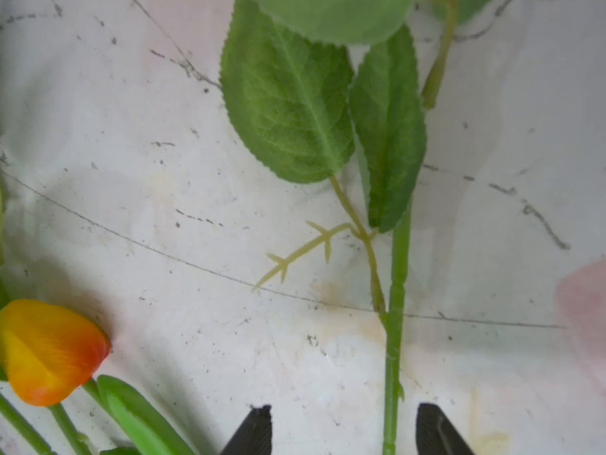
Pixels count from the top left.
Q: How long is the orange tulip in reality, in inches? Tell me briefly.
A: Roughly 1.7 inches.
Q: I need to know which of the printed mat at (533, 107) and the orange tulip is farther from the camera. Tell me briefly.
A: the orange tulip
